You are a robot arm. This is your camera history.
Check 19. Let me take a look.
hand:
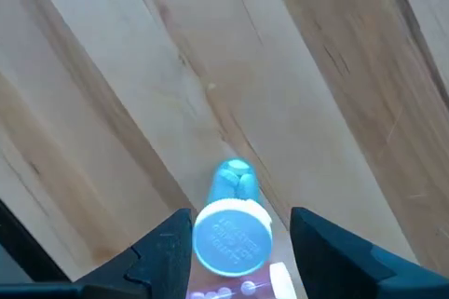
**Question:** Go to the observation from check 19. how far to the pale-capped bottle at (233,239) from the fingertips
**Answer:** 1.2 centimetres

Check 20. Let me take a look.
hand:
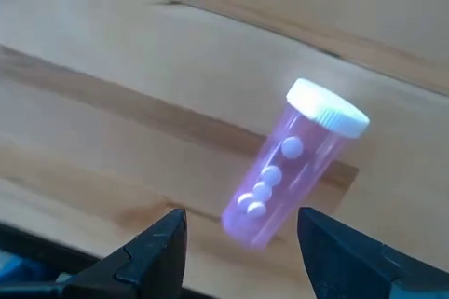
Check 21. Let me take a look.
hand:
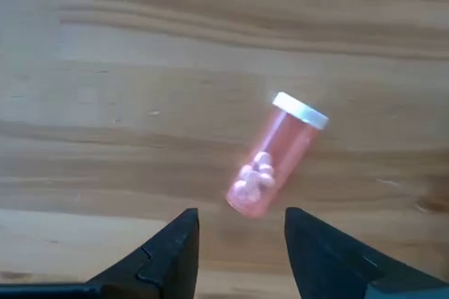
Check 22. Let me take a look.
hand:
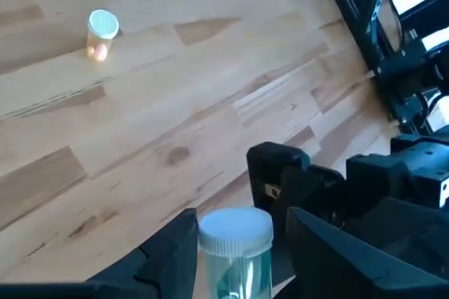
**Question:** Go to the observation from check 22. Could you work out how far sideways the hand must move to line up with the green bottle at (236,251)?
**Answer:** left 0.4 centimetres

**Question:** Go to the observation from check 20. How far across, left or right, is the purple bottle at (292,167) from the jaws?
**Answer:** right 1.8 centimetres

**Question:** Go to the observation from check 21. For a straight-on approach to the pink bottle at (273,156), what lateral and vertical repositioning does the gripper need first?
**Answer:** right 2.1 centimetres, up 0.0 centimetres

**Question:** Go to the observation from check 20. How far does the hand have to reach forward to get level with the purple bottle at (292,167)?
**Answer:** 1.5 centimetres

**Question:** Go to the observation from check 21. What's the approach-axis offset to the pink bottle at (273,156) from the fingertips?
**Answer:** 7.1 centimetres

